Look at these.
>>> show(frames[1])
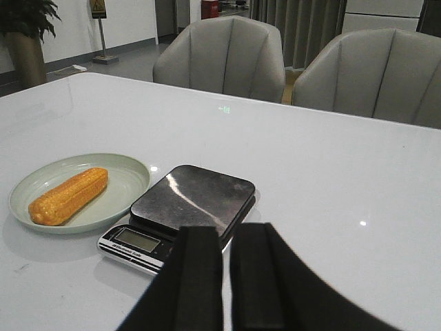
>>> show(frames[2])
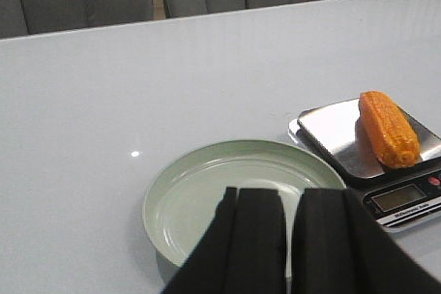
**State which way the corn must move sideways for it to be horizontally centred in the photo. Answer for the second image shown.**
left

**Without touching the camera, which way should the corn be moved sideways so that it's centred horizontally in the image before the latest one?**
right

